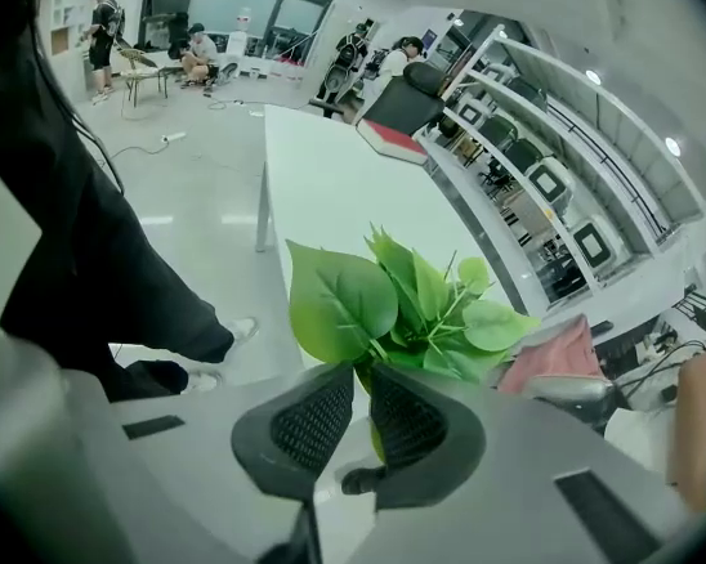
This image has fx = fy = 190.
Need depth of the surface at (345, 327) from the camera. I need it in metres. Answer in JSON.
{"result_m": 0.116}
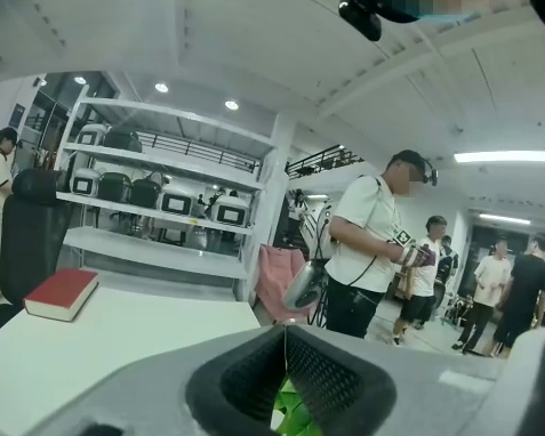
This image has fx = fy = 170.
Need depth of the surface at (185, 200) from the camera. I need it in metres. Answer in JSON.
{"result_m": 1.371}
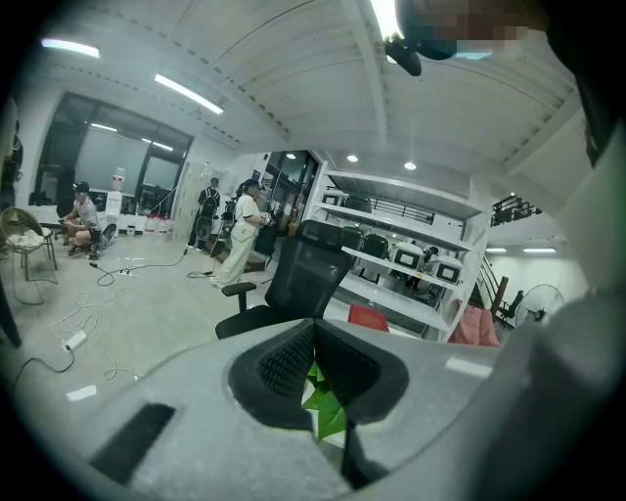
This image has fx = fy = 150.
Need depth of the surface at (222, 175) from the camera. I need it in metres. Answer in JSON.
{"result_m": 3.378}
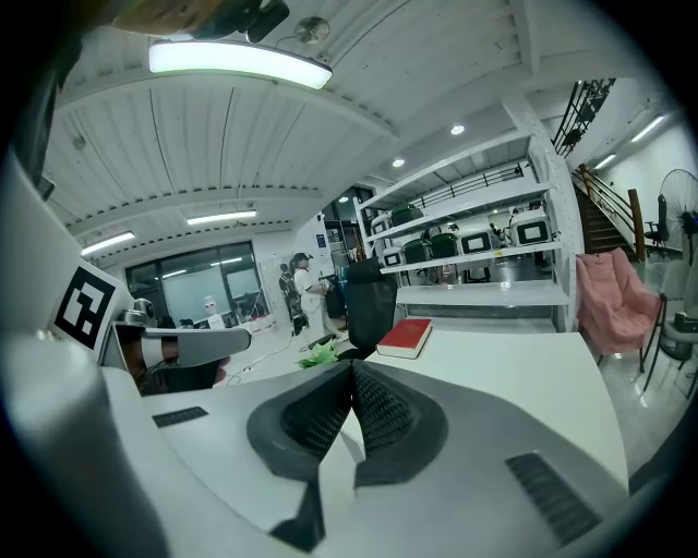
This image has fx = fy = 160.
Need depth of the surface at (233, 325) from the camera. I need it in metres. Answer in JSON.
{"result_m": 3.763}
